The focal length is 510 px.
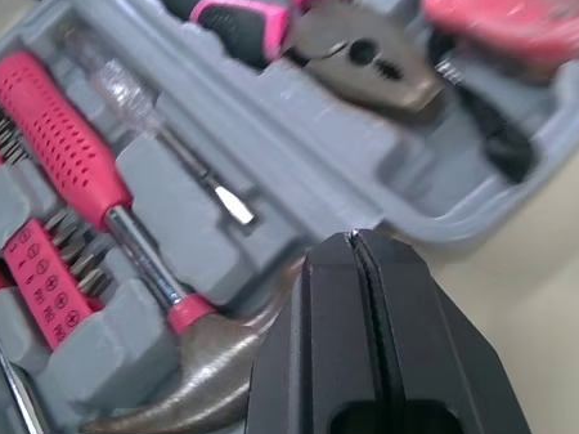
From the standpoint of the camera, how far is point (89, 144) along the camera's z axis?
0.578ft

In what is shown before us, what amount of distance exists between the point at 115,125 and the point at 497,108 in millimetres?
128

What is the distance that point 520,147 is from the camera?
11.4 centimetres

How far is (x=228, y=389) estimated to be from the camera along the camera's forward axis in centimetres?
12.7

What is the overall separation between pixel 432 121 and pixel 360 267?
7.3cm

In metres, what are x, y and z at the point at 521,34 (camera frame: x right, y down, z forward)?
(0.060, -0.047, 0.128)

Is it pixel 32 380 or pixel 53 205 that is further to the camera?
pixel 53 205

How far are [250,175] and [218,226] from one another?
0.056 ft

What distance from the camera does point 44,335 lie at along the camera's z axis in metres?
0.16

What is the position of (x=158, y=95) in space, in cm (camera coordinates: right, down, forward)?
(-4.6, -4.2, 17.8)

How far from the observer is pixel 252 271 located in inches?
5.46

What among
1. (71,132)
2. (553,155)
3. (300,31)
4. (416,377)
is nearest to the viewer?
(416,377)

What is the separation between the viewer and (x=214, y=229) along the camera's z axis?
0.475ft

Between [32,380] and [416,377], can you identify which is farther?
[32,380]

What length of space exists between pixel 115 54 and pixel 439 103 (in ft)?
0.41

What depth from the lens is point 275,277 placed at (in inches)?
5.37

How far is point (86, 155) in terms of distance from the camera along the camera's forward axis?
0.564 feet

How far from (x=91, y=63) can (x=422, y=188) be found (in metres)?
0.14

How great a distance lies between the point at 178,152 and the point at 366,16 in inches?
2.84

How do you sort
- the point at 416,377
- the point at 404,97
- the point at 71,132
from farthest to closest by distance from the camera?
the point at 71,132 > the point at 404,97 > the point at 416,377

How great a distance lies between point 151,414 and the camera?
12.7 cm

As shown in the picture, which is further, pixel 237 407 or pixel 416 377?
pixel 237 407

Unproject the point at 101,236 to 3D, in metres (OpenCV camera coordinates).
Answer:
(-0.061, 0.006, 0.167)
